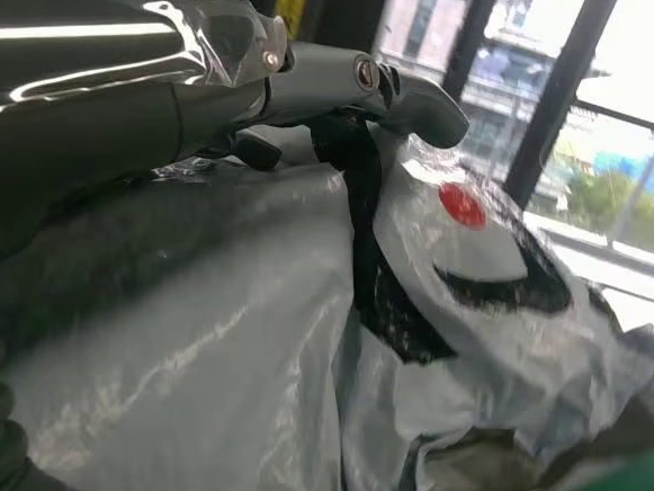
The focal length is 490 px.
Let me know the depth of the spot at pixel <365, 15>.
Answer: 0.387 m
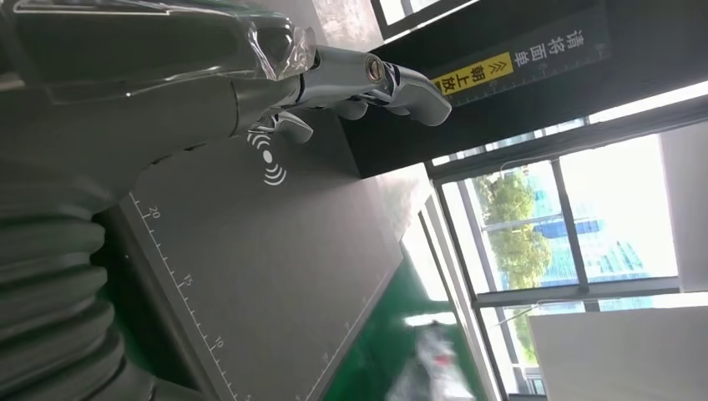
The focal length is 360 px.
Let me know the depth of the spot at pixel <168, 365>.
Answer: 0.218 m
